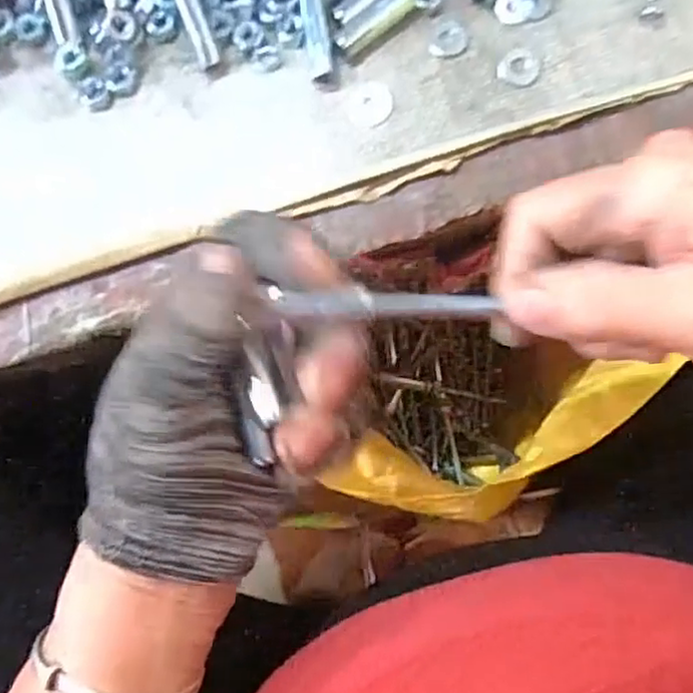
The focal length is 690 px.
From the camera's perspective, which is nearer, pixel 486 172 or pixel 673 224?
pixel 673 224

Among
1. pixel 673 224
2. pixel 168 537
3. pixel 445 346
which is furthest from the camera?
pixel 445 346

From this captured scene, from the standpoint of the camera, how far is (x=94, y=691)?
246 mm

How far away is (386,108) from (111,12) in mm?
132

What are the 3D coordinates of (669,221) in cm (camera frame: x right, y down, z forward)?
(9.6, -3.7, 20.6)

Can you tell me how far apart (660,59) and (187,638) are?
0.322 m

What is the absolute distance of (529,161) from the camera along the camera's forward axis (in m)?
0.319

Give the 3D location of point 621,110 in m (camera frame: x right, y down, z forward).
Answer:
(0.125, -0.107, 0.316)

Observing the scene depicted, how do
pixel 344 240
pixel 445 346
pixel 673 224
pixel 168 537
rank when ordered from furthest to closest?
1. pixel 445 346
2. pixel 344 240
3. pixel 168 537
4. pixel 673 224

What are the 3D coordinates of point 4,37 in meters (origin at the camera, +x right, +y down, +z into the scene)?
(-0.161, -0.145, 0.330)

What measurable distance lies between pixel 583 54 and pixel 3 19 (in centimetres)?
27.1

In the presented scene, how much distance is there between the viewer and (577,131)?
0.320m

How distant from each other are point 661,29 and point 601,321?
0.191m

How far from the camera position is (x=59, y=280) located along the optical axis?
0.310m

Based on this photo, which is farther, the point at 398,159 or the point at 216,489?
the point at 398,159

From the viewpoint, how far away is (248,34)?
327 mm

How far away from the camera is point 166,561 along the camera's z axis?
0.240 m

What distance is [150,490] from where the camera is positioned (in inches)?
8.87

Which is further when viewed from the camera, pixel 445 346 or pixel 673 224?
pixel 445 346

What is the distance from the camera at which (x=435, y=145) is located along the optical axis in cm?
31.8

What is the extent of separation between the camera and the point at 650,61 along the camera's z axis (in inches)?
12.59

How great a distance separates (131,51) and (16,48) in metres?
0.058

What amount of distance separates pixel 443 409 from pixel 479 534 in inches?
7.06
